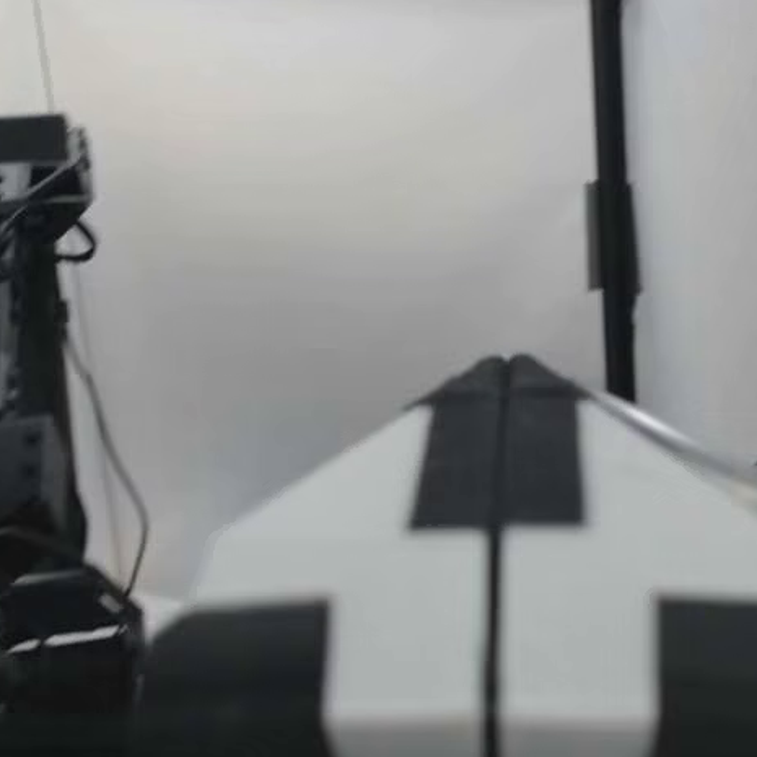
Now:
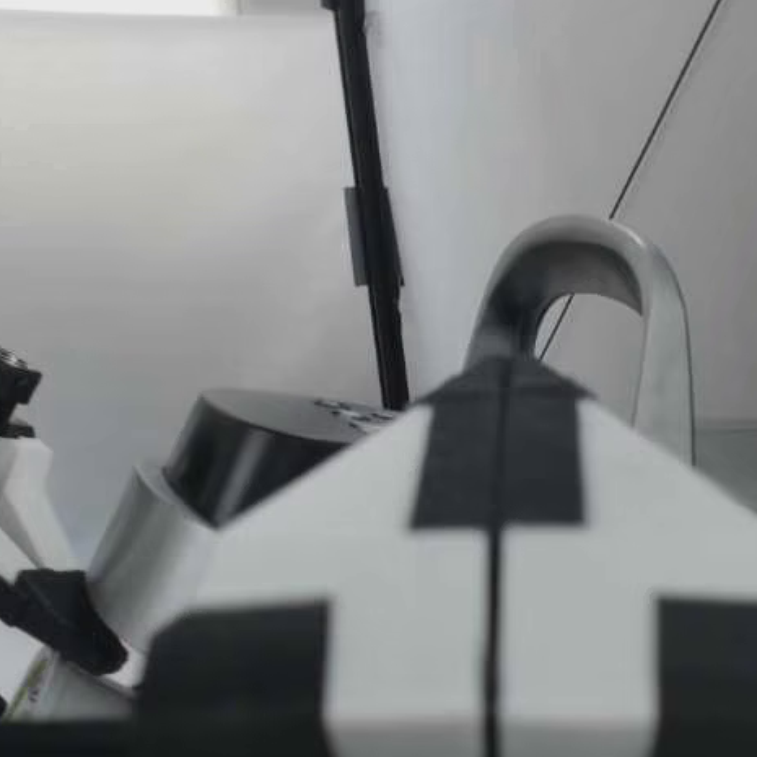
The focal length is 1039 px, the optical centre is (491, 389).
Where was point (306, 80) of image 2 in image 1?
[552, 64]
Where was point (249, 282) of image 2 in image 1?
[474, 280]
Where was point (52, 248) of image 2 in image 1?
[275, 235]
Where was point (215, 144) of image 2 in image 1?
[449, 131]
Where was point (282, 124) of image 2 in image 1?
[522, 112]
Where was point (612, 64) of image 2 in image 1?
out of view
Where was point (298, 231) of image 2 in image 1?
[530, 228]
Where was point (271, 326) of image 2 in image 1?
[492, 329]
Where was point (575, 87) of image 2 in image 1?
out of view
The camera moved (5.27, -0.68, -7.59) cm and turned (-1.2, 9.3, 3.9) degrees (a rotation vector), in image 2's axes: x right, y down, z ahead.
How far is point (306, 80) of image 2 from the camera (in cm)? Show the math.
Match in image 1: (552, 64)
Lens distortion: small
With the camera's turn undone = (552, 64) rotated by (1.2, -9.3, -3.9) degrees = (360, 40)
Disparity in x = 360 − 306 = 54 px
Pixels from centre = 360 − 491 = -131 px
Depth = (focal length × move right − pixels from centre × move ahead) / disparity = (1039 × 5.27 − (-131) × (-7.59)) / 54 = (5475.53 − 994.29) / 54 = 4481.24 / 54 = 83.0 cm
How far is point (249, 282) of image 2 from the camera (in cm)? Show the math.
Match in image 1: (474, 280)
Lens distortion: small
With the camera's turn undone = (474, 280) rotated by (1.2, -9.3, -3.9) degrees = (295, 263)
Disparity in x = 295 − 249 = 46 px
Pixels from centre = 295 − 491 = -196 px
Depth = (focal length × move right − pixels from centre × move ahead) / disparity = (1039 × 5.27 − (-196) × (-7.59)) / 46 = (5475.53 − 1487.64) / 46 = 3987.89 / 46 = 86.7 cm
